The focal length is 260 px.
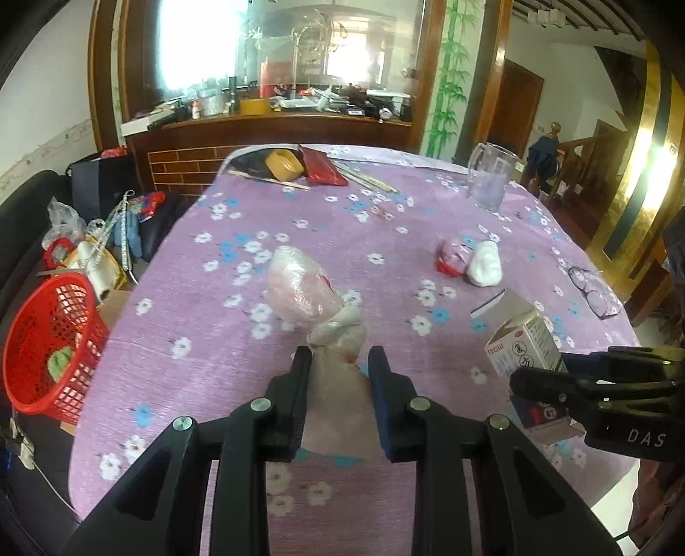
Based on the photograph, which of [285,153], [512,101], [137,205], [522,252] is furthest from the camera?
[512,101]

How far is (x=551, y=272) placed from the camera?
1.274 ft

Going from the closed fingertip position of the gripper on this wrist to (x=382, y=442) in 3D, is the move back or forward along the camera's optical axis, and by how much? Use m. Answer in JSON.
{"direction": "back", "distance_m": 0.058}

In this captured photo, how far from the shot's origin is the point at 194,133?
75.5 cm

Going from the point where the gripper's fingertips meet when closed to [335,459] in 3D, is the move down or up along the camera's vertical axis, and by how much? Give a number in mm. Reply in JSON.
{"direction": "down", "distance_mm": 101}

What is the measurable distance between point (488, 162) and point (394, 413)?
24.21 inches

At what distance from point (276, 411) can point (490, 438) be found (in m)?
0.067

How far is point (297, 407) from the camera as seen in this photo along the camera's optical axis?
0.081m

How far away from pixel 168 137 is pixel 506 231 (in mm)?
1182

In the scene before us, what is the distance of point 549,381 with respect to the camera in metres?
0.102

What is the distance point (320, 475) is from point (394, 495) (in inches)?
2.40

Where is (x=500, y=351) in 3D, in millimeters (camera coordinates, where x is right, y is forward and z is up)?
(98, 138, -40)

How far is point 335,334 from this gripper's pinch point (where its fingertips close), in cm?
1.8

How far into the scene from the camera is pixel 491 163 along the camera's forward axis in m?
0.482

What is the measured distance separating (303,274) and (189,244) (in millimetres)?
299

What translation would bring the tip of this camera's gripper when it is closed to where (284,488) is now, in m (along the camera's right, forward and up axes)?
(-0.042, 0.021, -0.118)

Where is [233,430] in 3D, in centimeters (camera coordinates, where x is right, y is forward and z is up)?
(-3.1, 6.4, -4.2)

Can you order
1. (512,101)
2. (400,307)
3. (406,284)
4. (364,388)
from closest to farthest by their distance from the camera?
(364,388) → (400,307) → (406,284) → (512,101)

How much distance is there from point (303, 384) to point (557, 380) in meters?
0.132

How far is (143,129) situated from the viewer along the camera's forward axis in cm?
67.6

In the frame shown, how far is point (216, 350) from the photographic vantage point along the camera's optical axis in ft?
0.752

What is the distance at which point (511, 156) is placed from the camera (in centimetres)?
44.8

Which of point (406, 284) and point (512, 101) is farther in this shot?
point (512, 101)

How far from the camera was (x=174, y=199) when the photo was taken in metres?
0.867

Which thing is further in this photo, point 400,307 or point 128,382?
point 400,307

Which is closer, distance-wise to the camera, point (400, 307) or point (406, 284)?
point (400, 307)

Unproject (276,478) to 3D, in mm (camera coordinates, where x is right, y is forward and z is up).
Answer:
(-49, 157, -147)
